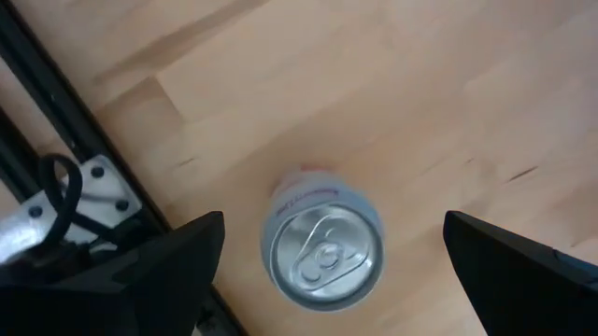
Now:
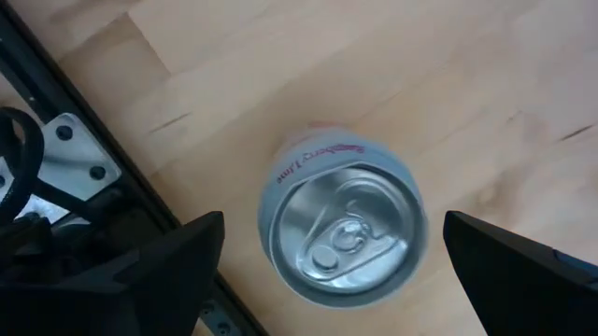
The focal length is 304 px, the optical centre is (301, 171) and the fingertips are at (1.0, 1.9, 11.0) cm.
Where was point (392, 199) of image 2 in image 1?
[360, 228]
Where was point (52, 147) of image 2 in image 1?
[86, 185]
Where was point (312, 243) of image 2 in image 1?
[301, 261]
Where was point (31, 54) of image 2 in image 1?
[75, 109]
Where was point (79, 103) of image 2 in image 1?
[110, 147]
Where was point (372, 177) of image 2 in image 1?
[345, 213]
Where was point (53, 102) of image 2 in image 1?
[89, 146]
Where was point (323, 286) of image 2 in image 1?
[310, 295]
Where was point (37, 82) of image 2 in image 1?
[78, 131]
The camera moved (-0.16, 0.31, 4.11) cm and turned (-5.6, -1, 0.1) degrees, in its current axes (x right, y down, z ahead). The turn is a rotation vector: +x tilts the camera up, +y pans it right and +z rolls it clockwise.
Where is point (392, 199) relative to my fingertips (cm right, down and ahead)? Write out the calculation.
Same point in image 1: (360, 228)
Lens distortion: small
Corrected for the turn = (360, 228) rotated by (5.6, 1, -0.1) degrees = (365, 198)
Parallax in x = 365 - 392 = -27 px
Pixels from centre = 365 - 301 = 64 px
Depth = (focal length · move right - pixels from centre · move ahead) / parallax = (304 · (-0.16) - 64 · 4.11) / (-27) = (-48.64 - 263.04) / (-27) = -311.68 / (-27) = 11.5 cm
Right of the camera = (x - centre x) · depth / focal length = (392 - 301) · 11.5 / 304 = 3.4 cm
Down from the camera = (y - centre y) · depth / focal length = (199 - 171) · 11.5 / 304 = 1.1 cm
From the fingertips = (right, down, depth) - fingertips = (3.4, 1.1, 11.5) - (1.0, 1.9, 11.0) = (2.4, -0.8, 0.5) cm
Between the fingers? maybe
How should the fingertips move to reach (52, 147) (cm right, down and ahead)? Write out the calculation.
Same point in image 1: (86, 185)
Lens distortion: small
Corrected for the turn = (86, 185) rotated by (5.6, 1, -0.1) degrees = (94, 156)
Parallax in x = 94 - 52 = 42 px
Pixels from centre = 94 - 301 = -207 px
Depth = (focal length · move right - pixels from centre · move ahead) / parallax = (304 · (-0.16) - (-207) · 4.11) / 42 = (-48.64 - (-850.77)) / 42 = 802.13 / 42 = 19.1 cm
Right of the camera ≈ -15.9 cm
Down from the camera ≈ -1.5 cm
From the fingertips = (right, down, depth) - fingertips = (-15.9, -1.5, 19.1) - (1.0, 1.9, 11.0) = (-16.9, -3.4, 8.1) cm
Between the fingers? no
